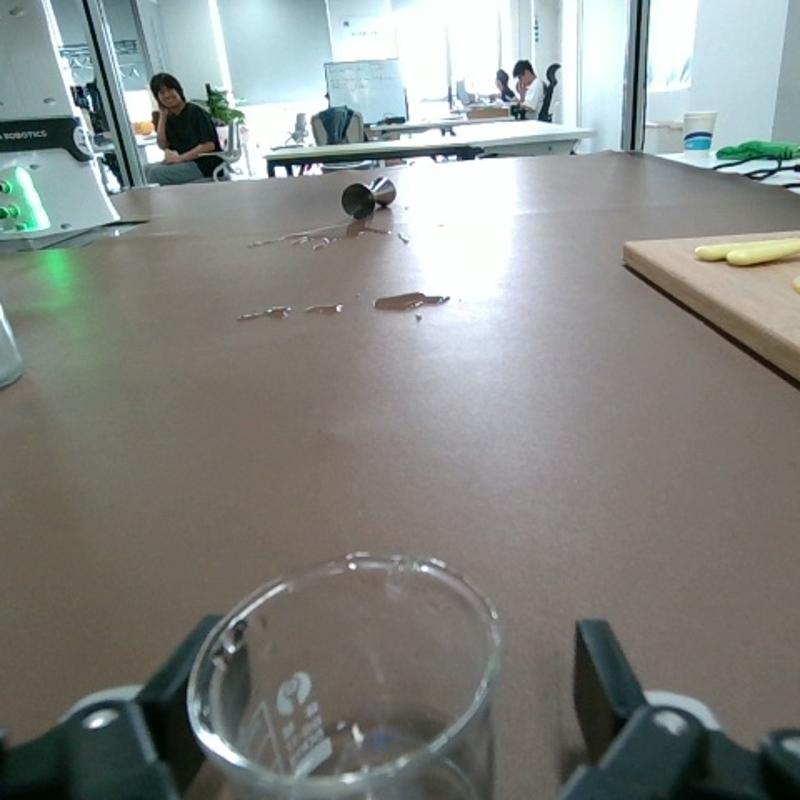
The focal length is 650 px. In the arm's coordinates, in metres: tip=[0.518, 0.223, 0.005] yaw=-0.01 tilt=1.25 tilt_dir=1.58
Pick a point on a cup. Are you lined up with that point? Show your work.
Cup: at (344, 682)
Going straight down, the gripper lands at: (417, 679)
Offset right in the image: about -0.020 m
Offset up in the image: about 0.000 m
Image right, in the arm's axes = (cos(yaw), sin(yaw)) = (cos(-0.01), sin(-0.01)) = (1.000, -0.010)
Image up, in the arm's axes = (-sin(yaw), cos(yaw)) = (0.010, 1.000)
Move = offset right * image right + offset up * image up = -0.020 * (1.000, -0.010) + 0.000 * (0.010, 1.000) = (-0.020, 0.000) m
New position = tip + move = (0.518, 0.223) + (-0.020, 0.000) = (0.498, 0.223) m
Distance to move = sqrt((-0.020)^2 + 0.000^2) = 0.02000 m
Lined up (within 0.02 m)? 0.02000 >= 0.02, so no
